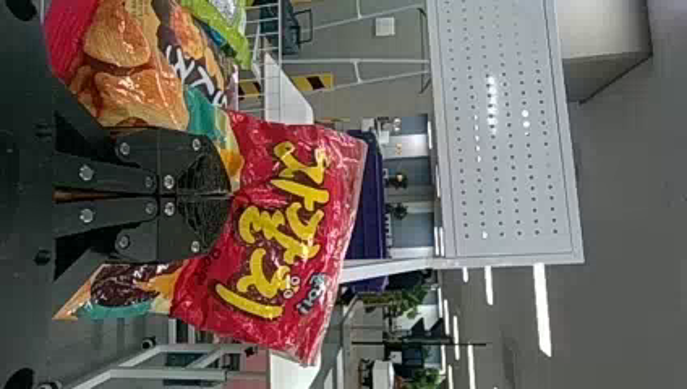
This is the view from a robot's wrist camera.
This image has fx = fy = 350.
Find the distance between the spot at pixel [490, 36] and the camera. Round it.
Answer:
The camera is separated from the spot at pixel [490, 36] by 21 inches.
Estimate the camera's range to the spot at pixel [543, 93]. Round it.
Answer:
The spot at pixel [543, 93] lies at roughly 21 inches from the camera.
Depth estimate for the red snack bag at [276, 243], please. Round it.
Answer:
The red snack bag at [276, 243] has a depth from the camera of 9 inches.
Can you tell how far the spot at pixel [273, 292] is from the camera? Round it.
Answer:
The photo places the spot at pixel [273, 292] at a depth of 9 inches.
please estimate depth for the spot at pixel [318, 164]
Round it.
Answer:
The range from the camera to the spot at pixel [318, 164] is 10 inches.
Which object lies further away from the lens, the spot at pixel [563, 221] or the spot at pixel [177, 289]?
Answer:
Between the spot at pixel [177, 289] and the spot at pixel [563, 221], the one that lies farther from the camera is the spot at pixel [563, 221].
